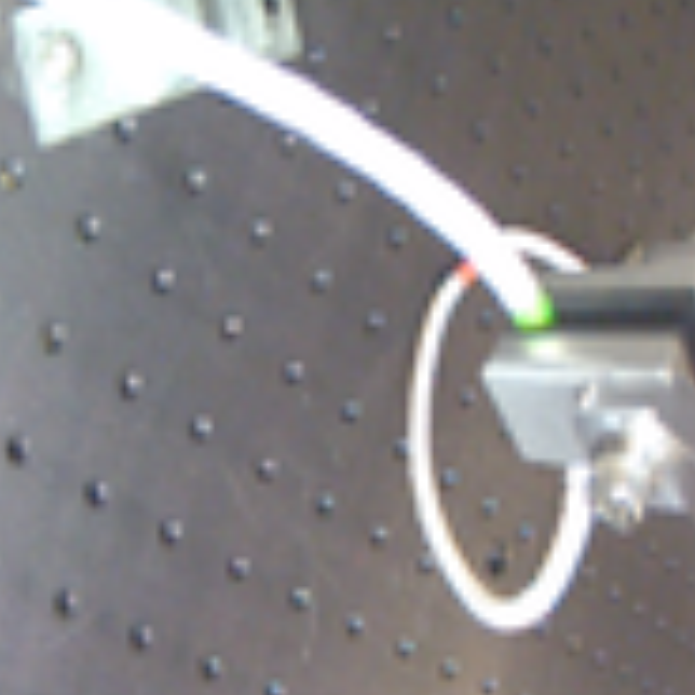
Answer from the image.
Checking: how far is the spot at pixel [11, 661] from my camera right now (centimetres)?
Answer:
Somewhere near 20.4 centimetres.
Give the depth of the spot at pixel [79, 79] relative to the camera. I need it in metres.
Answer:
That's 0.216 metres.
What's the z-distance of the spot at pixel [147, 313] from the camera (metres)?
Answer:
It's roughly 0.231 metres from the lens.
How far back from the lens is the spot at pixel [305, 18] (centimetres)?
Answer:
26.4 centimetres.
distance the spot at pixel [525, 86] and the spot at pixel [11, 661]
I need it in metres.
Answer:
That's roughly 0.257 metres.
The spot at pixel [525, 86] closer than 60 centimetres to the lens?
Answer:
yes
